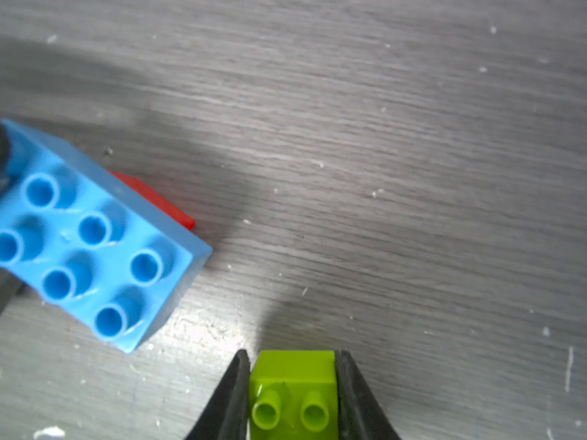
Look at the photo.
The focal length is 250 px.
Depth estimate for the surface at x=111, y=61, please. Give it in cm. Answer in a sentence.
The surface at x=111, y=61 is at a depth of 10.8 centimeters.
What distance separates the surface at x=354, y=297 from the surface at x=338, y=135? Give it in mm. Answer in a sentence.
The Euclidean distance from the surface at x=354, y=297 to the surface at x=338, y=135 measures 60 millimeters.
